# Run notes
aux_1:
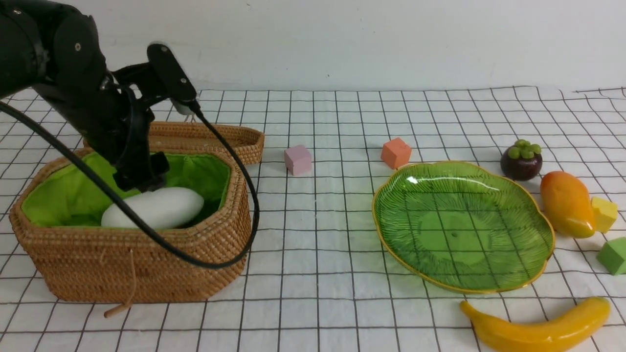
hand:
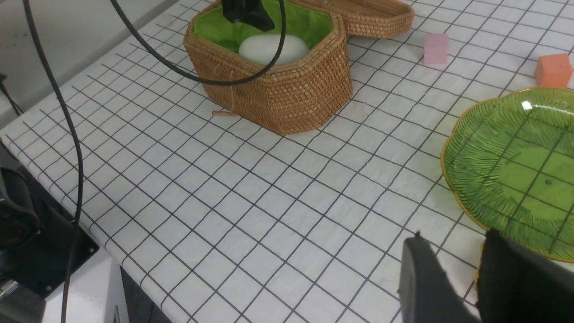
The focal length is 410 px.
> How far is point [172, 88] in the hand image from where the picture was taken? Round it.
~79 cm
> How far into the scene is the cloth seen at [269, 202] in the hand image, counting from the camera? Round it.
~57 cm
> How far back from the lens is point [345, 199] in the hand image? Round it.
~54 cm
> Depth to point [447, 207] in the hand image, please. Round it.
~50 cm
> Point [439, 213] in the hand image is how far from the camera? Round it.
~50 cm
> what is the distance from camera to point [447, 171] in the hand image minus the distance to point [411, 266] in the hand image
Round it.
~41 cm
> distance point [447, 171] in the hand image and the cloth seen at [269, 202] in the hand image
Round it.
~24 cm
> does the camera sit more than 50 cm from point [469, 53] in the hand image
Yes
